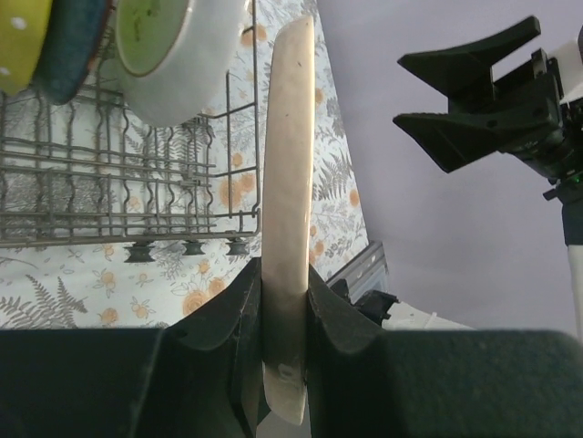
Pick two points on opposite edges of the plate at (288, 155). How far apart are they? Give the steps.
Physical span ≈ 1.5 cm
Edge pixels: (261, 219), (310, 221)
Span in pixels = √((310 − 261)² + (221 − 219)²) = 49 px
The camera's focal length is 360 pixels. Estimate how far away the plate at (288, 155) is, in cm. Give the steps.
Distance from the camera = focal length × physical span ÷ span in pixels = 360 × 1.5 ÷ 49 = 11.0 cm
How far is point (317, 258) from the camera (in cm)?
70.5
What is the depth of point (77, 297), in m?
0.379
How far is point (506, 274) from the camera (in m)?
0.732
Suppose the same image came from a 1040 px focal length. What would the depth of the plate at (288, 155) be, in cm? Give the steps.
Distance from the camera = focal length × physical span ÷ span in pixels = 1040 × 1.5 ÷ 49 = 31.8 cm
